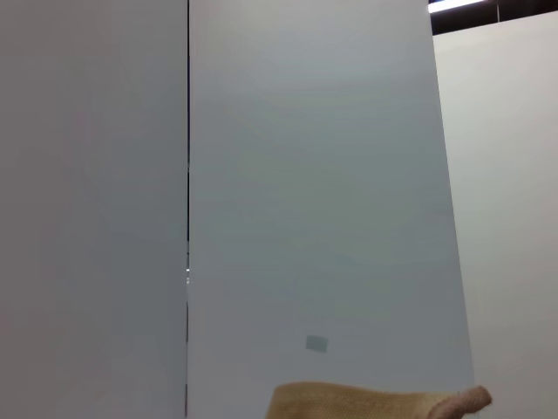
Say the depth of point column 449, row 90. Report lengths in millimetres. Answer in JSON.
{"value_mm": 1592}
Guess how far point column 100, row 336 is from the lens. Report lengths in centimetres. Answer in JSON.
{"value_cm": 59.9}
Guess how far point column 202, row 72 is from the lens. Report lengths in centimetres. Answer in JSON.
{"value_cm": 87.8}
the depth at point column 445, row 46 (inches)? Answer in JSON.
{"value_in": 64.3}
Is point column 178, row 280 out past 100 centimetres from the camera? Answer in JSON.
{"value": false}
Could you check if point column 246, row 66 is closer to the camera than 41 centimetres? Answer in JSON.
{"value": false}
